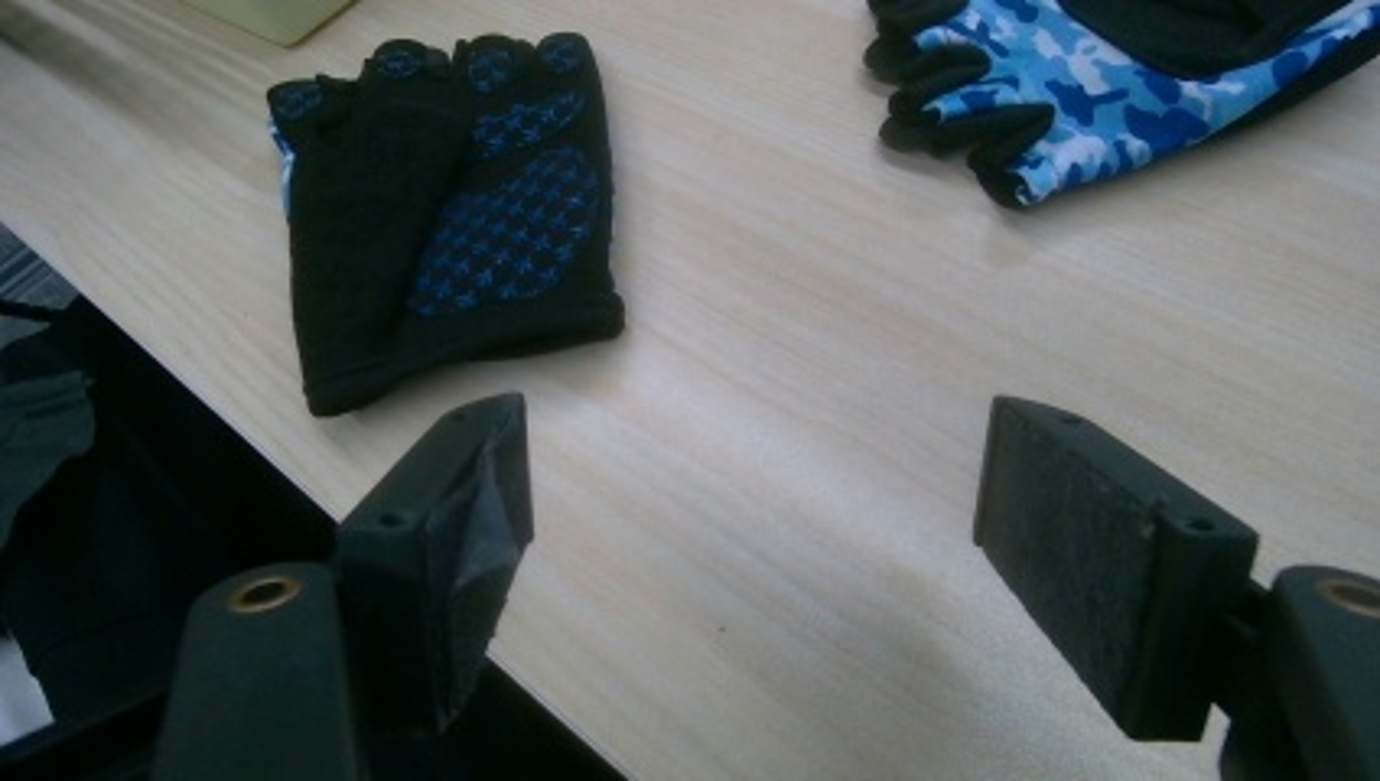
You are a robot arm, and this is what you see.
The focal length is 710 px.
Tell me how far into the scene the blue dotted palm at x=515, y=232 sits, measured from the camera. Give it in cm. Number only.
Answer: 16.6
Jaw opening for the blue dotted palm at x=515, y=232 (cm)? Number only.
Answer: 4.6
